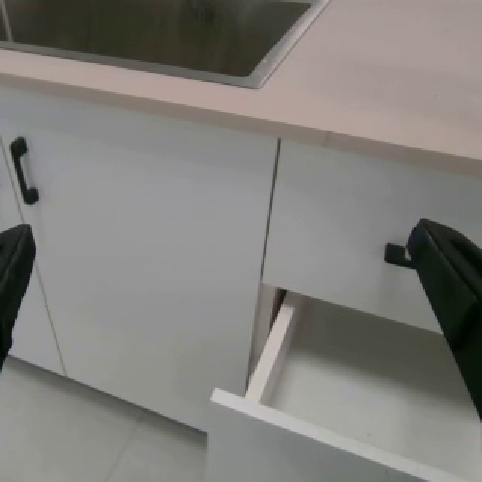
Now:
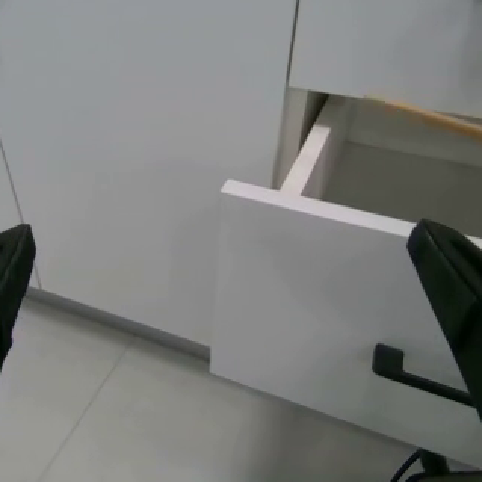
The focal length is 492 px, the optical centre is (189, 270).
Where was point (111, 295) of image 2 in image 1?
[125, 388]
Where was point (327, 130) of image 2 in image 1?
[290, 313]
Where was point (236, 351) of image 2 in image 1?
[223, 481]
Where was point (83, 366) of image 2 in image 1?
[101, 439]
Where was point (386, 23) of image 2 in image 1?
[329, 260]
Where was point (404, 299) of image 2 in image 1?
[330, 477]
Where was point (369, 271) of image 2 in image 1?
[307, 460]
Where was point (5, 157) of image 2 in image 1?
[42, 290]
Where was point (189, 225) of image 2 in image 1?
[189, 353]
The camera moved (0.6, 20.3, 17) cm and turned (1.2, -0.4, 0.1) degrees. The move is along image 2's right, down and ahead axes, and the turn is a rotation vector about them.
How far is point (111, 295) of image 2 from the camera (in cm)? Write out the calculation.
In image 1: (125, 388)
Lens distortion: small
With the camera's turn undone = (125, 388) rotated by (-1.2, 0.4, -0.1) degrees = (128, 399)
Parallax in y = 399 - 295 = 104 px
Pixels from centre = 399 - 270 = 129 px
Depth = (focal length · move down - pixels from centre · move ahead) / parallax = (492 · 20.3 - 129 · 17) / 104 = (9987.6 - 2193) / 104 = 7794.6 / 104 = 74.9 cm
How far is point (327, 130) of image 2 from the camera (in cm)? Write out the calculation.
In image 1: (290, 313)
Lens distortion: small
With the camera's turn undone = (290, 313) rotated by (-1.2, 0.4, -0.1) degrees = (294, 323)
Parallax in y = 323 - 130 = 193 px
Pixels from centre = 323 - 270 = 53 px
Depth = (focal length · move down - pixels from centre · move ahead) / parallax = (492 · 20.3 - 53 · 17) / 193 = (9987.6 - 901) / 193 = 9086.6 / 193 = 47.1 cm
